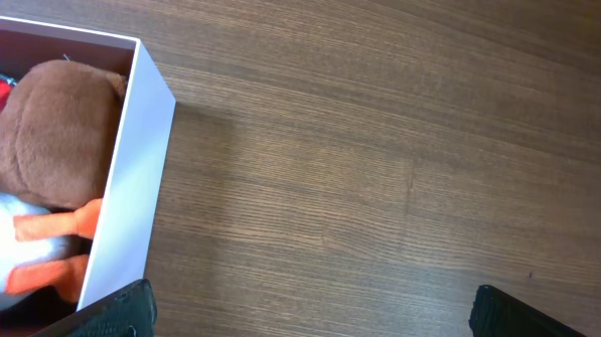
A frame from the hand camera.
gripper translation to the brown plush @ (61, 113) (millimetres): 161 left, 24 up, 127 forward
